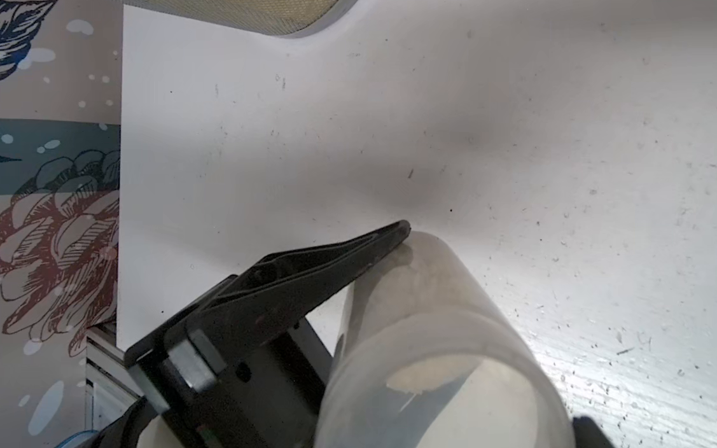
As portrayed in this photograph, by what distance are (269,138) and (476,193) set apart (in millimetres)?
221

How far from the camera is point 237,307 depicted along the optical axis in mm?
163

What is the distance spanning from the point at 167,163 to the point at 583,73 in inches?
18.34

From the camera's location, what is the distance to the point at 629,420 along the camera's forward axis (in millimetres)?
252

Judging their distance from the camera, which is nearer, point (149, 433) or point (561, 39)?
point (149, 433)

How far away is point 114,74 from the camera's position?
0.654 meters

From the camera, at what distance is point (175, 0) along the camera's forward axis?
0.976 ft

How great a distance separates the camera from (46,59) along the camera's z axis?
1.965ft

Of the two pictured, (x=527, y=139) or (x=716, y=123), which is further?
(x=527, y=139)

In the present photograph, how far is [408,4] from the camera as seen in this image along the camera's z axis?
1.051ft

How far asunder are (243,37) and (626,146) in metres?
0.368

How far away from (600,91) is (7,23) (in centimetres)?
64.8

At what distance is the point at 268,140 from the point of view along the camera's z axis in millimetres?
436

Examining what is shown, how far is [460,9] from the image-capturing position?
0.961 feet

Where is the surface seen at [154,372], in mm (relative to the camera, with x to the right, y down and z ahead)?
(-69, 48, 171)

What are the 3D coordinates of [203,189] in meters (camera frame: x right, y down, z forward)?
(-0.162, -0.037, 0.509)

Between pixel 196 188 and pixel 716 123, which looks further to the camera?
pixel 196 188
